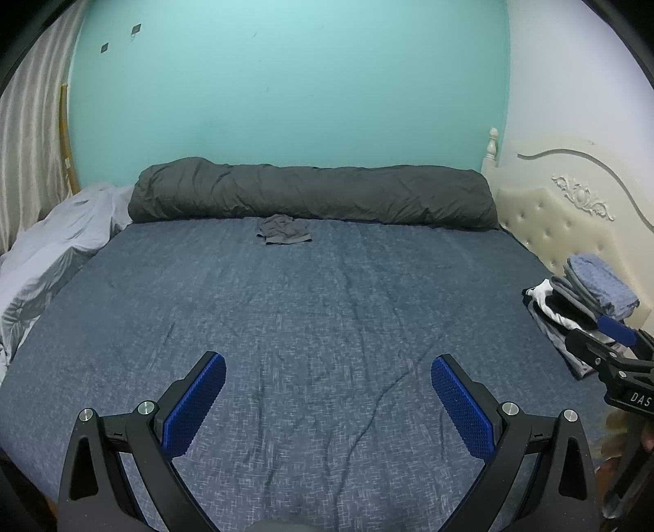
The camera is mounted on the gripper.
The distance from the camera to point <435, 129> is 114 cm.
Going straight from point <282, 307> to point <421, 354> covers 35 cm.
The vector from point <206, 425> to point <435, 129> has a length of 157 cm.
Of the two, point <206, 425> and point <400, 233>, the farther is point <400, 233>.
